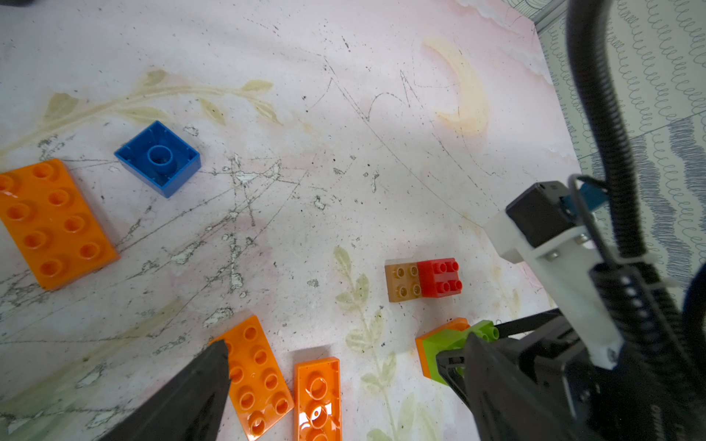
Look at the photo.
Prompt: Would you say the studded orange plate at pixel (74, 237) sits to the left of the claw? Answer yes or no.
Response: yes

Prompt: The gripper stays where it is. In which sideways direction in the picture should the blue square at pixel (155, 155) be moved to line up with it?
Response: right

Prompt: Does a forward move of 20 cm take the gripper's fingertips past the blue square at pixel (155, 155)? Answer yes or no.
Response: yes

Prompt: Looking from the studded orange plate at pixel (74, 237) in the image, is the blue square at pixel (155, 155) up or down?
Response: up

